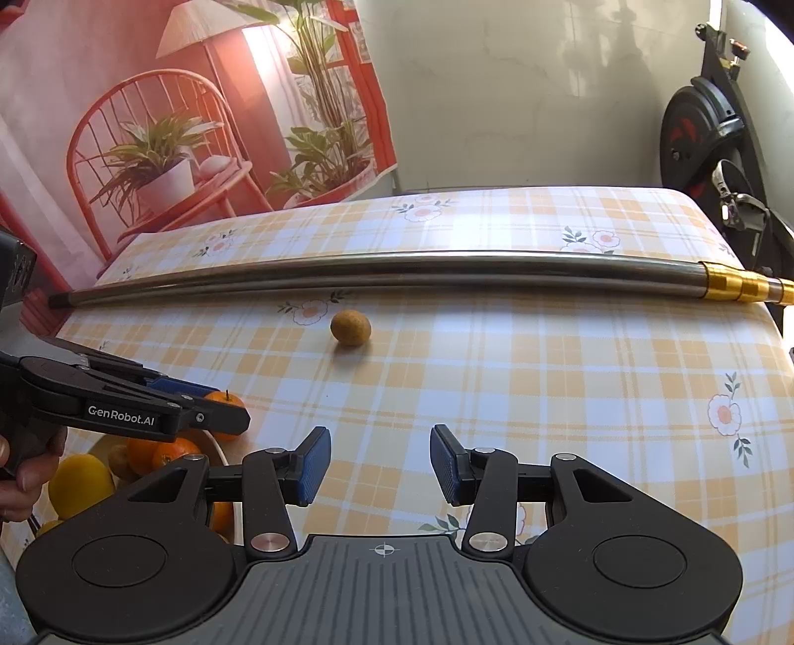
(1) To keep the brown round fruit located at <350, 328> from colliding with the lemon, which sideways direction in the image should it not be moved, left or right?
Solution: Left.
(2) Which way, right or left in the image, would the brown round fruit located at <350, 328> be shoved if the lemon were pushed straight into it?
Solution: Right.
